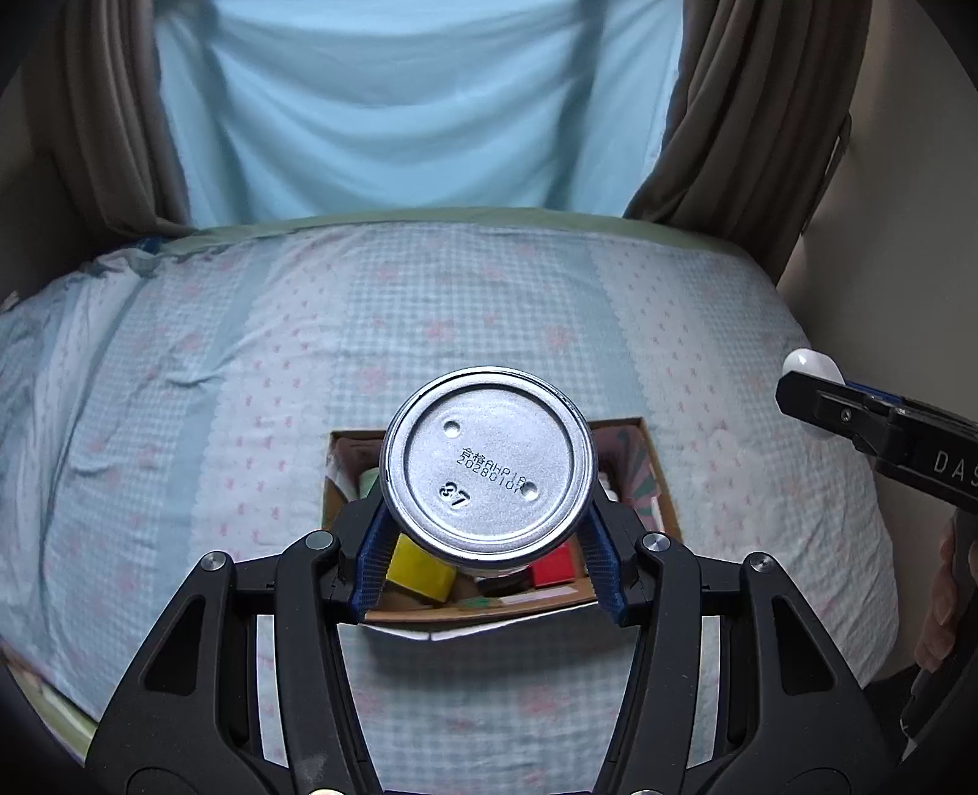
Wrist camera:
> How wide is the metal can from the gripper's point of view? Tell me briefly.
2.1 inches wide.
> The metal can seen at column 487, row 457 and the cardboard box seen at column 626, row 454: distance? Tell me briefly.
Just about 13.0 inches.
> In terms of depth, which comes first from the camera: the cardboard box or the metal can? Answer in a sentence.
It looks like the metal can is nearer.
